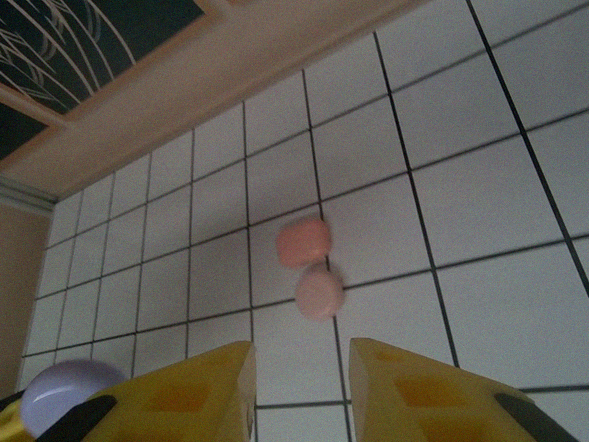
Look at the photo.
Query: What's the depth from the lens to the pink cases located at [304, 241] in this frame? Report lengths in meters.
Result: 0.372 m
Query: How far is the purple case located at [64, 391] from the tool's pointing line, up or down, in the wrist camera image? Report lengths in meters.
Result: 0.075 m down
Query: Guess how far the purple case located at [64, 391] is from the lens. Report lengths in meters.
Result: 0.171 m
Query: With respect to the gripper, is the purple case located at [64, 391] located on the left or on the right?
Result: left
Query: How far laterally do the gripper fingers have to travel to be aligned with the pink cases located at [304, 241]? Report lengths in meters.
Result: 0.007 m to the right
